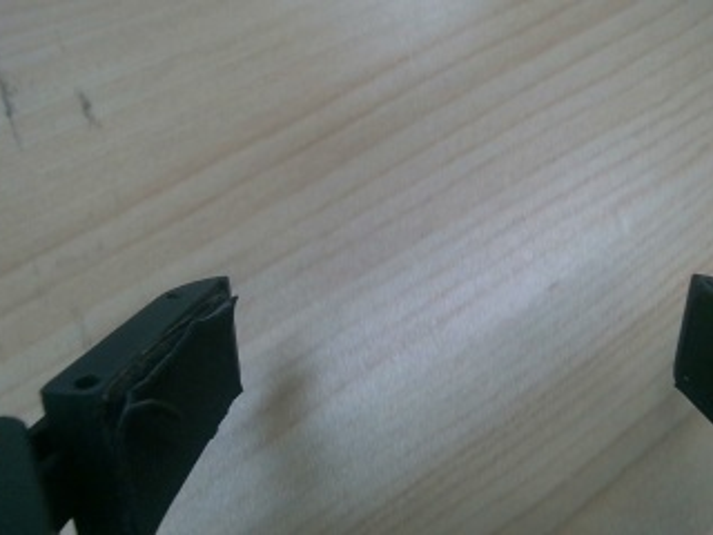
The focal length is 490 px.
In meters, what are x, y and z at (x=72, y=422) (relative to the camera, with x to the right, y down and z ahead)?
(-0.034, 0.019, 0.062)

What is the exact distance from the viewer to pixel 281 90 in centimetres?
15.2

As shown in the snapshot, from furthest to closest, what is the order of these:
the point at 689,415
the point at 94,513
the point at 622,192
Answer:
the point at 622,192 > the point at 689,415 > the point at 94,513

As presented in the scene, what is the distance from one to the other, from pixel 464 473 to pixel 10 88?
17.7 cm

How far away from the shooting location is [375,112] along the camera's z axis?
5.71 inches

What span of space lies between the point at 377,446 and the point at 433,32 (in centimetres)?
12.7

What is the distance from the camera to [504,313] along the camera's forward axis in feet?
0.384

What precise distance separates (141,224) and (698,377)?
137 mm

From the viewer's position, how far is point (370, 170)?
0.451ft

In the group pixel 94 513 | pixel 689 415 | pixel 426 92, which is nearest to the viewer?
pixel 94 513

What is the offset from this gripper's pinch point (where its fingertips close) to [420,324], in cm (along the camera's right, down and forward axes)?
(-0.5, 0.6, 0.7)

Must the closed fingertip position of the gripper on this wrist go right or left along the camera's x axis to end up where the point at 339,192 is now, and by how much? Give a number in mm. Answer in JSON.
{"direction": "left", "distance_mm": 25}

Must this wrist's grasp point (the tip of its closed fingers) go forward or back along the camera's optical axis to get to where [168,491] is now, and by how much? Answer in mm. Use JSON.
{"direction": "back", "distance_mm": 38}

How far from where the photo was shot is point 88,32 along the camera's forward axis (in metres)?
0.170

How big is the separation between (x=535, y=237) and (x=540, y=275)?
0.036 feet

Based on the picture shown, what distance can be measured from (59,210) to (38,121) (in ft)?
0.113

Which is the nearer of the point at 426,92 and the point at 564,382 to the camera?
the point at 564,382

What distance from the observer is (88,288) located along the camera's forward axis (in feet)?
0.435

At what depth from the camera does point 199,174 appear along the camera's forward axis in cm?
14.3

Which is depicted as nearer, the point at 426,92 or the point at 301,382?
the point at 301,382

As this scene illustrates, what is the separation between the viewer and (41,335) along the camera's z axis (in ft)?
0.422

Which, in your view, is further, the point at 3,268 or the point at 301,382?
the point at 3,268

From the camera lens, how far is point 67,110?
157mm

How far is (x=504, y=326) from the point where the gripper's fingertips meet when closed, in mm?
18

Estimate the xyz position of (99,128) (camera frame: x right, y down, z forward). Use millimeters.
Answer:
(-77, -42, 153)

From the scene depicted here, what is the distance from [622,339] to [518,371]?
0.089 feet

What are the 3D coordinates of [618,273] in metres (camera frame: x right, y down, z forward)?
(0.067, 0.001, 0.117)
